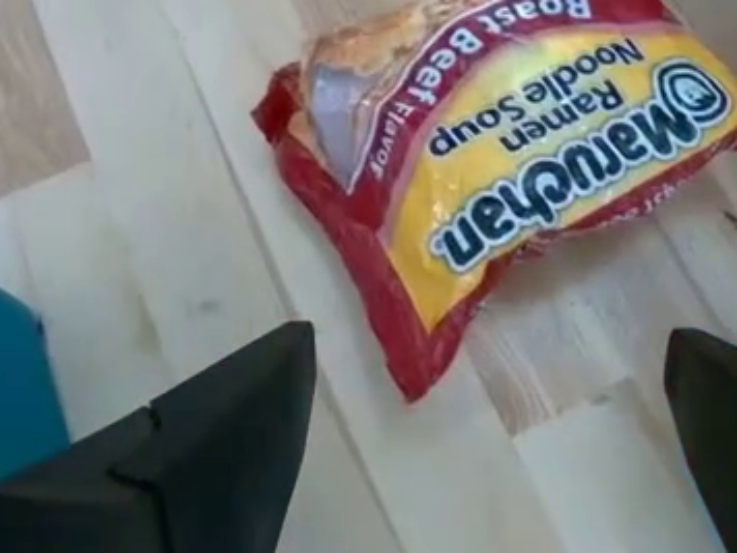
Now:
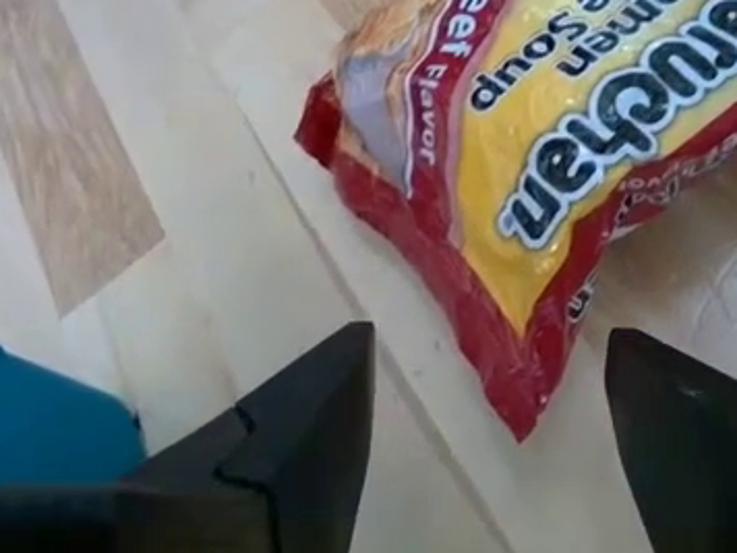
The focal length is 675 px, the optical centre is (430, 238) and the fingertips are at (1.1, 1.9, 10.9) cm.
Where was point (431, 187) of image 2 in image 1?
[371, 193]
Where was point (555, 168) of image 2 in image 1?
[485, 218]
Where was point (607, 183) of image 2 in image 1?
[519, 238]
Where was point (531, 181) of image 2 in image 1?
[464, 221]
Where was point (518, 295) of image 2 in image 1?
[434, 300]
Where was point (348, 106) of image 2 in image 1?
[312, 106]
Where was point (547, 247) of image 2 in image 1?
[467, 273]
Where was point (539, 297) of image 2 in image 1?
[452, 306]
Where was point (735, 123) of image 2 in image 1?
[608, 214]
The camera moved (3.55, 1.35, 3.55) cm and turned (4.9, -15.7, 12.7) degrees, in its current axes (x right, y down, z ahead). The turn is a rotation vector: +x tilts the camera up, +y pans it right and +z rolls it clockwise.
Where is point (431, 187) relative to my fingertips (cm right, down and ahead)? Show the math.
Same point in image 1: (371, 193)
Lens distortion: small
Without the rotation = (371, 193) rotated by (-4.9, 15.7, -12.7) degrees = (554, 244)
Disparity in x = 554 − 431 = 123 px
Pixels from centre = 554 − 430 = 124 px
Depth = (focal length × move right − pixels from centre × move ahead) / disparity = (675 × 3.55 − 124 × 3.55) / 123 = (2396.25 − 440.2) / 123 = 1956.05 / 123 = 15.9 cm
Right of the camera = (x − centre x) × depth / focal length = (431 − 430) × 15.9 / 675 = 0.0 cm
Down from the camera = (y − centre y) × depth / focal length = (187 − 238) × 15.9 / 675 = -1.2 cm
Offset = (right, down, depth) − fingertips = (0.0, -1.2, 15.9) − (1.1, 1.9, 10.9) = (-1.1, -3.1, 5.0) cm
If I closed now, would that point be between the fingertips? no
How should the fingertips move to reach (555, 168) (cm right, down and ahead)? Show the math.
Same point in image 1: (485, 218)
Lens distortion: small
Without the rotation = (485, 218) rotated by (-4.9, 15.7, -12.7) degrees = (679, 242)
Disparity in x = 679 − 555 = 124 px
Pixels from centre = 679 − 430 = 249 px
Depth = (focal length × move right − pixels from centre × move ahead) / disparity = (675 × 3.55 − 249 × 3.55) / 124 = (2396.25 − 883.95) / 124 = 1512.3 / 124 = 12.2 cm
Right of the camera = (x − centre x) × depth / focal length = (555 − 430) × 12.2 / 675 = 2.3 cm
Down from the camera = (y − centre y) × depth / focal length = (168 − 238) × 12.2 / 675 = -1.3 cm
Offset = (right, down, depth) − fingertips = (2.3, -1.3, 12.2) − (1.1, 1.9, 10.9) = (1.2, -3.2, 1.3) cm
If I closed now, would that point be between the fingertips? no
